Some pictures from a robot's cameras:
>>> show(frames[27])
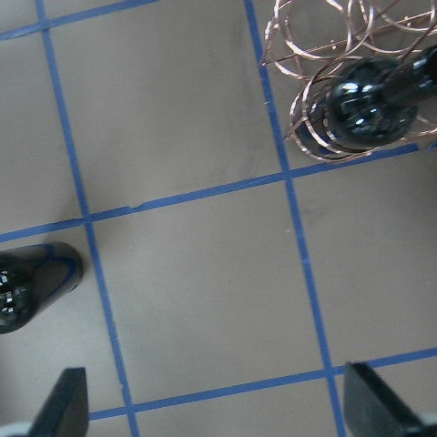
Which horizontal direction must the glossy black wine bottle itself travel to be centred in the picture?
right
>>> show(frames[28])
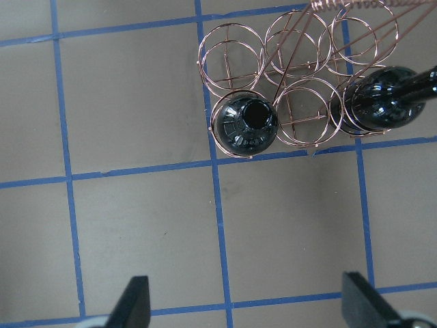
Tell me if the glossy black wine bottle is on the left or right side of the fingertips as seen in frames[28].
right
